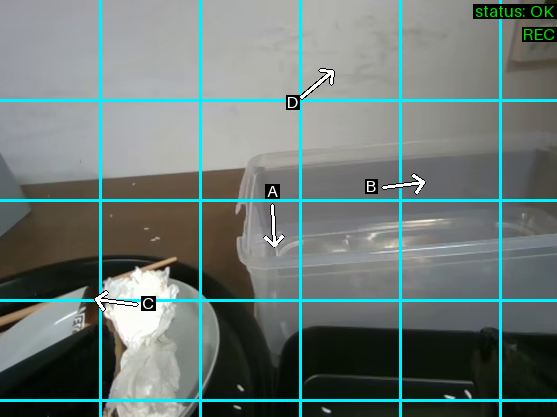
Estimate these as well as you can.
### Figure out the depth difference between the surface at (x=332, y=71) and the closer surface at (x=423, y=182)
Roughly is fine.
By about 6 inches.

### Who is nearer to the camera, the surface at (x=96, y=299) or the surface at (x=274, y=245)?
That would be the surface at (x=96, y=299).

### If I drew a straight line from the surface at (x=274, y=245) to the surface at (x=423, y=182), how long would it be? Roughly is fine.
7 inches or so.

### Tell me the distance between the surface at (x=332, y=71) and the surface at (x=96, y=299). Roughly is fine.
Straight line: 17 inches.

